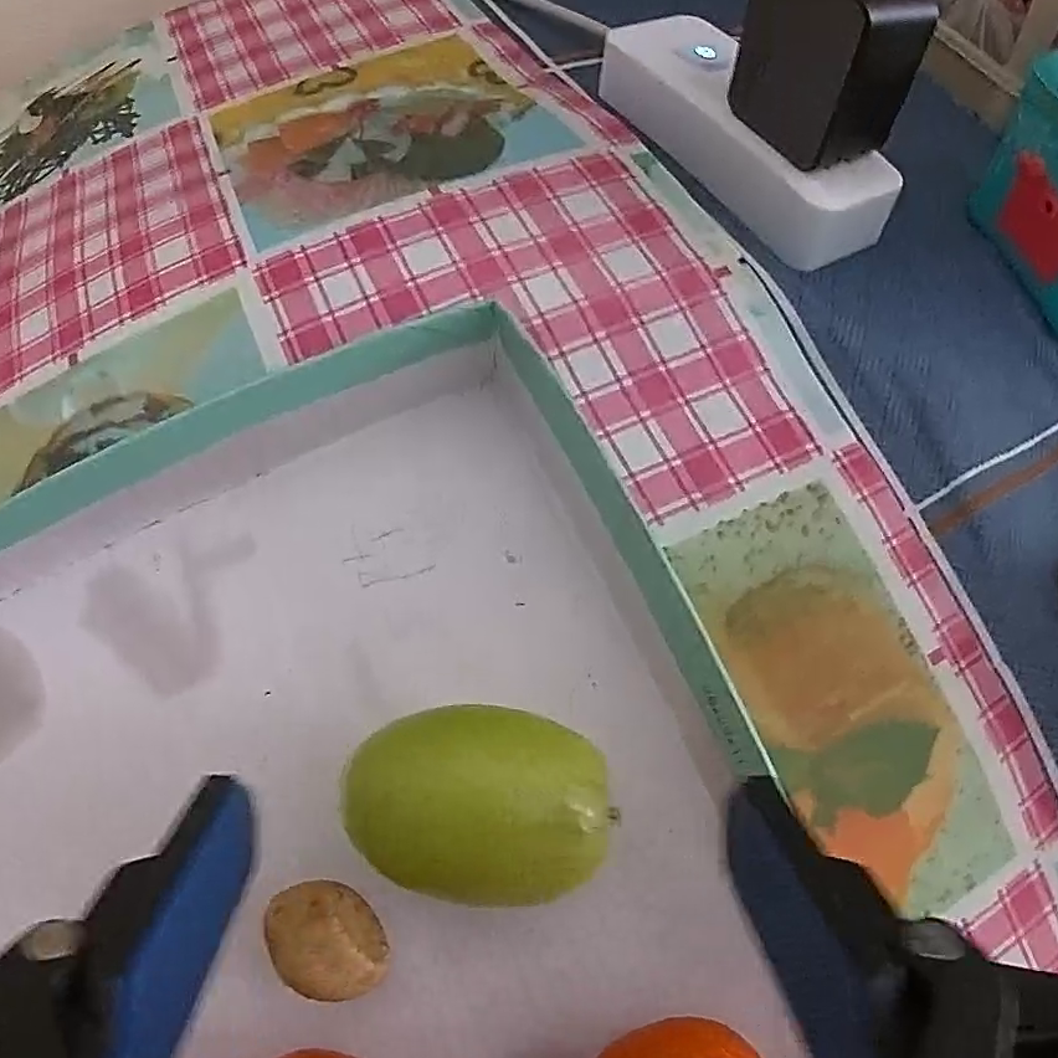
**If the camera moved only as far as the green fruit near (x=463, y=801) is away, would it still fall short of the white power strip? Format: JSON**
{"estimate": "yes"}

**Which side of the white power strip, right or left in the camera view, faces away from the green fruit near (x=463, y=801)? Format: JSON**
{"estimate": "right"}

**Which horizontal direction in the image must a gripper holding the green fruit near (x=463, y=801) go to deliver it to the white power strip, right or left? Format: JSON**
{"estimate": "right"}

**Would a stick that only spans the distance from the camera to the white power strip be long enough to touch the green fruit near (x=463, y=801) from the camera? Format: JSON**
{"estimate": "yes"}

